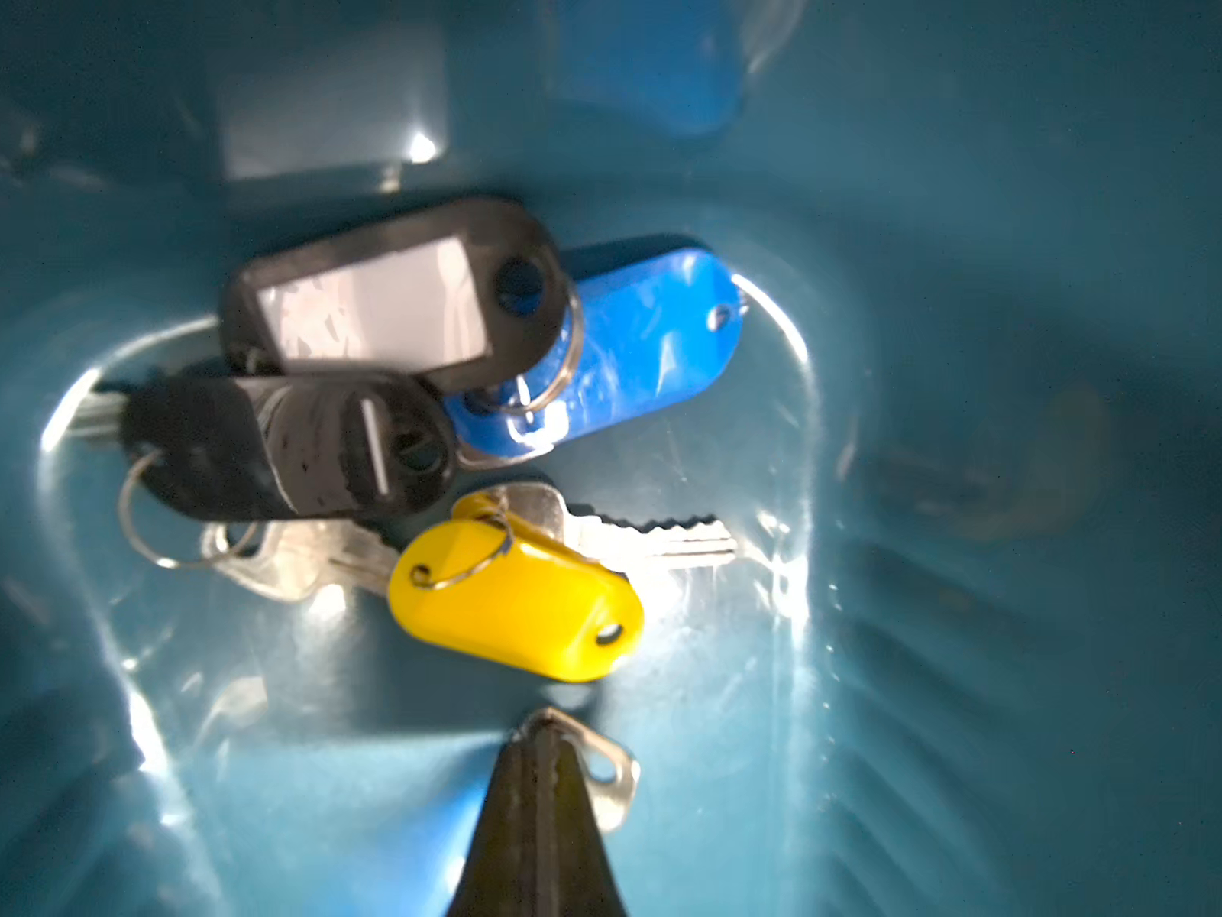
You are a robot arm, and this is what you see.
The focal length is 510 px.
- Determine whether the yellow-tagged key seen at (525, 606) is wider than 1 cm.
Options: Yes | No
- Yes
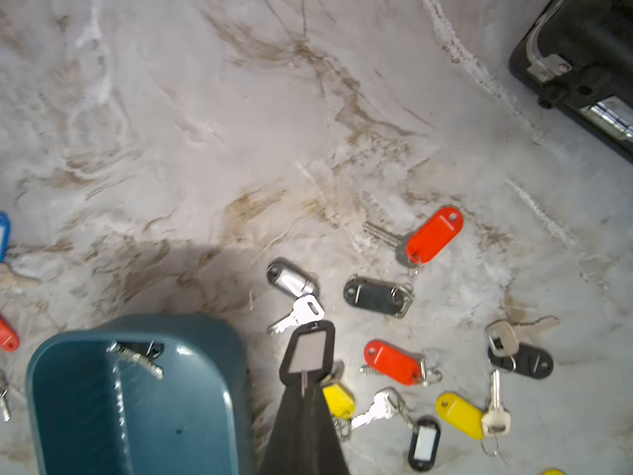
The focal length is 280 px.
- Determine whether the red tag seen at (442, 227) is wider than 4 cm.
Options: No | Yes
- No
